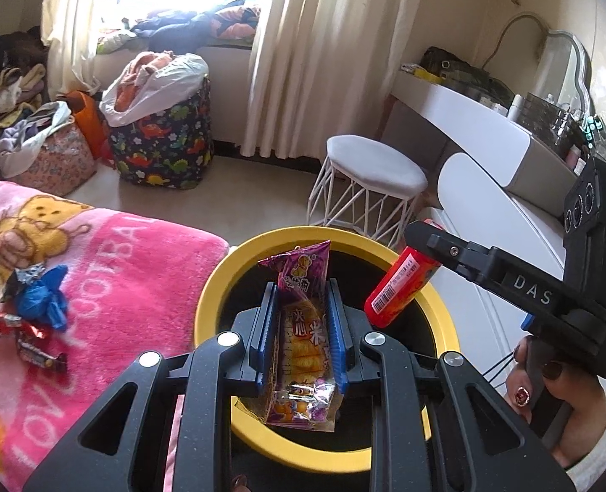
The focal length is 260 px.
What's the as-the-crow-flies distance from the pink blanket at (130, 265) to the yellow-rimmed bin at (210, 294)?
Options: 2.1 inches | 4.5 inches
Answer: 4.5 inches
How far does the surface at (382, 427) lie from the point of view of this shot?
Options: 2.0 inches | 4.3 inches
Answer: 2.0 inches
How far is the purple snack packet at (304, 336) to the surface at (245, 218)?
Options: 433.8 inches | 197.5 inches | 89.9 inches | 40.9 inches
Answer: 40.9 inches
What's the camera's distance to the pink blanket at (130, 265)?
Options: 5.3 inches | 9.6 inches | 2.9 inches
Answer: 9.6 inches
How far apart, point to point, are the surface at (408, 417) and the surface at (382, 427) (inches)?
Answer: 0.3 inches
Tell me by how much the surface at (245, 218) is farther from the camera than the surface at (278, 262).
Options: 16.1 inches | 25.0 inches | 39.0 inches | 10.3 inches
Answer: 39.0 inches
